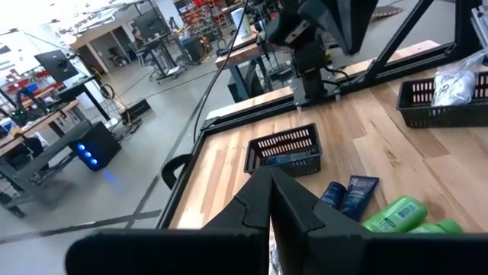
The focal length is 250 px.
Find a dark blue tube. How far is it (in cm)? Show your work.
Pixel: (332, 195)
Edge pixels: (326, 189), (342, 200)
Span in pixels = √((342 − 326)² + (200 − 189)²) = 19 px
Actual span ≈ 3.0 cm
Distance = focal length × actual span ÷ span in pixels = 250 × 3.0 ÷ 19 = 39.5 cm
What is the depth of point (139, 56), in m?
5.794
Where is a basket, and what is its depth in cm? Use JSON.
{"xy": [293, 143], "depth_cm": 56.3}
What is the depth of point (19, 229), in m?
2.810
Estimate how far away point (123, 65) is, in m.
5.850
